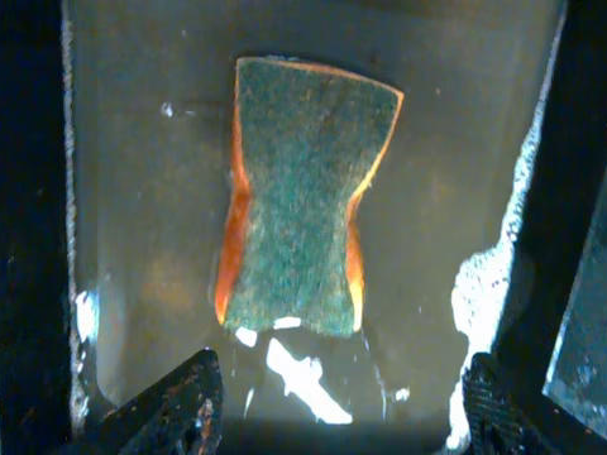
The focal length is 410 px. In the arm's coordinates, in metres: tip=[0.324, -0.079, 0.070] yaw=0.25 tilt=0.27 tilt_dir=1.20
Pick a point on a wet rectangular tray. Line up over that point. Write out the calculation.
Wet rectangular tray: at (12, 228)
Spot straight below the gripper: (318, 294)
Gap right in the picture ≈ -0.092 m
Gap up in the picture ≈ 0.024 m
Picture right, in the arm's axes = (cos(yaw), sin(yaw)) = (cos(0.25), sin(0.25)) = (0.969, 0.247)
Picture up, in the arm's axes = (-sin(yaw), cos(yaw)) = (-0.247, 0.969)
Move = gap right × picture right + gap up × picture up = -0.092 × (0.969, 0.247) + 0.024 × (-0.247, 0.969) = (-0.095, 0.001) m
New position = tip + move = (0.324, -0.079) + (-0.095, 0.001) = (0.229, -0.078) m
Distance to move = √((-0.095)² + 0.001²) = 0.095 m
Lined up already (within 0.02 m)? 0.095 ≥ 0.02, so no
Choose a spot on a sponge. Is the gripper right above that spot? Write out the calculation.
Sponge: at (296, 195)
Spot straight below the gripper: (318, 294)
Gap right in the picture ≈ -0.007 m
Gap up in the picture ≈ 0.035 m
Picture right, in the arm's axes = (cos(yaw), sin(yaw)) = (cos(0.25), sin(0.25)) = (0.969, 0.247)
Picture up, in the arm's axes = (-sin(yaw), cos(yaw)) = (-0.247, 0.969)
Move = gap right × picture right + gap up × picture up = -0.007 × (0.969, 0.247) + 0.035 × (-0.247, 0.969) = (-0.015, 0.032) m
New position = tip + move = (0.324, -0.079) + (-0.015, 0.032) = (0.309, -0.047) m
Distance to move = √((-0.015)² + 0.032²) = 0.035 m
Lined up (within 0.02 m)? 0.035 ≥ 0.02, so no
